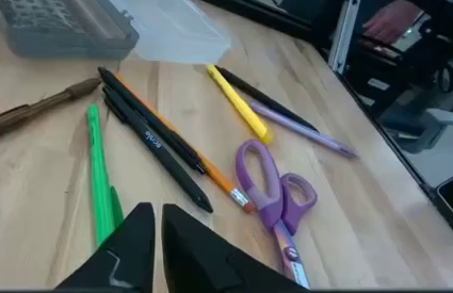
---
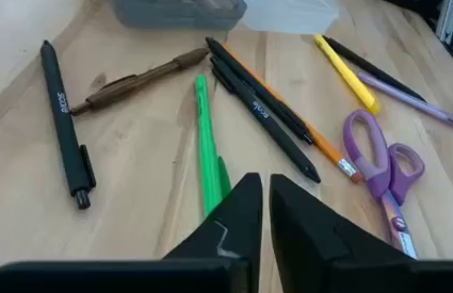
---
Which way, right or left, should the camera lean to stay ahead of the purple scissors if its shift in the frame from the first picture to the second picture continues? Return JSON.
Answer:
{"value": "right"}
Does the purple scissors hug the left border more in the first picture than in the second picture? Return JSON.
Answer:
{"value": "yes"}
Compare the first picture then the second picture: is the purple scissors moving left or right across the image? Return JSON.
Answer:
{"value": "right"}
